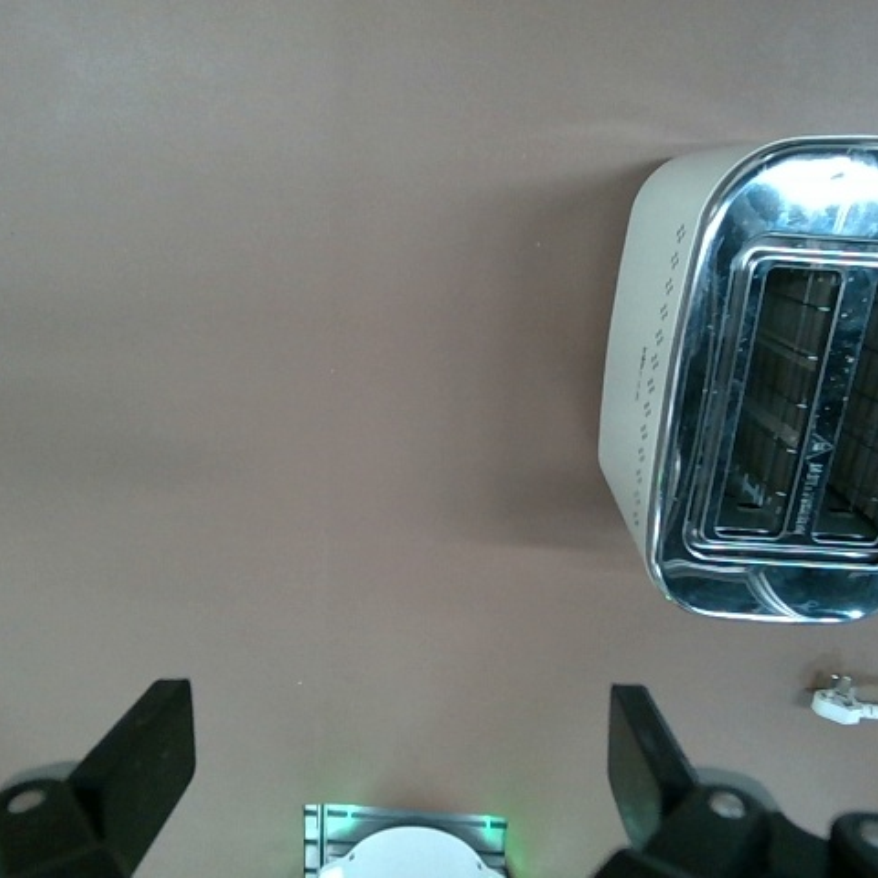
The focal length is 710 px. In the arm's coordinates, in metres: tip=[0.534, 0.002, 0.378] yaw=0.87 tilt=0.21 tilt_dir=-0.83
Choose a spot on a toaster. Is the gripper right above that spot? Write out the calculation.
Toaster: pixel (813, 284)
Where the gripper would land: (447, 359)
Gap right in the picture ≈ 0.181 m
Gap up in the picture ≈ 0.071 m
Picture right, in the arm's axes = (cos(yaw), sin(yaw)) = (cos(0.87), sin(0.87)) = (0.645, 0.764)
Picture up, in the arm's axes = (-sin(yaw), cos(yaw)) = (-0.764, 0.645)
Move = gap right · picture right + gap up · picture up = 0.181 · (0.645, 0.764) + 0.071 · (-0.764, 0.645) = (0.063, 0.184) m
Target = tip + move = (0.534, 0.002) + (0.063, 0.184) = (0.597, 0.186) m
Length of the move = √(0.063² + 0.184²) = 0.194 m
Lined up (within 0.02 m)? 0.194 ≥ 0.02, so no
